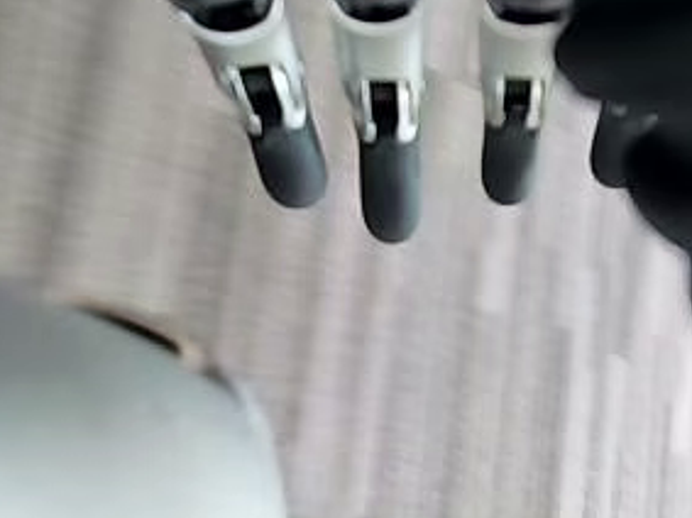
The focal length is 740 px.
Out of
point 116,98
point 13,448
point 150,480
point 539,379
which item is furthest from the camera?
point 539,379

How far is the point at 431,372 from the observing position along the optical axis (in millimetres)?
663

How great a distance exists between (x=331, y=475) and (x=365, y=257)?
18.6 cm

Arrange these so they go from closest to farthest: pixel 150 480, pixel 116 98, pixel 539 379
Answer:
pixel 150 480
pixel 116 98
pixel 539 379

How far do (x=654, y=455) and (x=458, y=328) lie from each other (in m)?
0.287

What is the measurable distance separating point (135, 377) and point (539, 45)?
102 millimetres

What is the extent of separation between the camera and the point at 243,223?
59.8 cm

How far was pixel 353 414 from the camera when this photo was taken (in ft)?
2.030

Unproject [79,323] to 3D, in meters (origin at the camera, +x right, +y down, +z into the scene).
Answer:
(-0.050, 0.013, 0.151)

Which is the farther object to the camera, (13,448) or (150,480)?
(150,480)

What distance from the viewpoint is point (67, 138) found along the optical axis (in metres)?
0.555

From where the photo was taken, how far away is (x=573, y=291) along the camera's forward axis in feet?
2.463

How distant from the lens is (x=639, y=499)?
74.4cm

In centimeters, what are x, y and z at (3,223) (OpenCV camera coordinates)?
(-21.6, -1.9, 52.9)

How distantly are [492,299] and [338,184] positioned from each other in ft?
0.614

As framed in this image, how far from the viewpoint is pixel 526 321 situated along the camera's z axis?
2.367ft

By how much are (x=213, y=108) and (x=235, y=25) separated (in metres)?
0.456

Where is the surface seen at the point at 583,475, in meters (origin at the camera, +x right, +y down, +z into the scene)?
(0.245, 0.222, 0.722)

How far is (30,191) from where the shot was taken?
1.769ft

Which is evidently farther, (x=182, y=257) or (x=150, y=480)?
(x=182, y=257)

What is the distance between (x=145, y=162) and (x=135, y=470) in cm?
46.0

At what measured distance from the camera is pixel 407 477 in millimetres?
633
